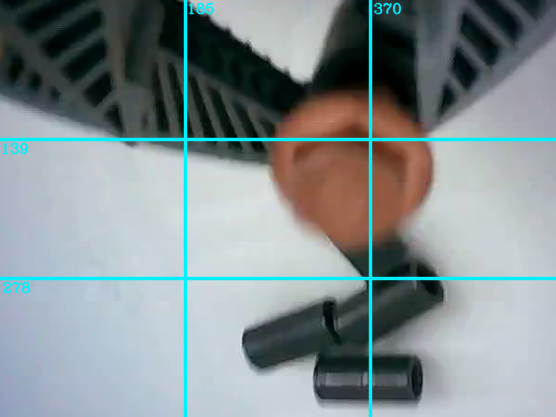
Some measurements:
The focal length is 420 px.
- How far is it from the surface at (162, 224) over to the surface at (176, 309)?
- around 0.062 metres
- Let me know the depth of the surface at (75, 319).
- around 0.264 metres
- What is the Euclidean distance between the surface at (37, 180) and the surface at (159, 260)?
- around 0.103 metres
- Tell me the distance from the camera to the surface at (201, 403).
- around 0.262 metres
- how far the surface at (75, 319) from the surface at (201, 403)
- around 0.095 metres
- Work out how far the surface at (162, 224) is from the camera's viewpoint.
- around 0.304 metres
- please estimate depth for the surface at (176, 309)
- around 0.282 metres
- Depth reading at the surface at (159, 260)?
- around 0.293 metres
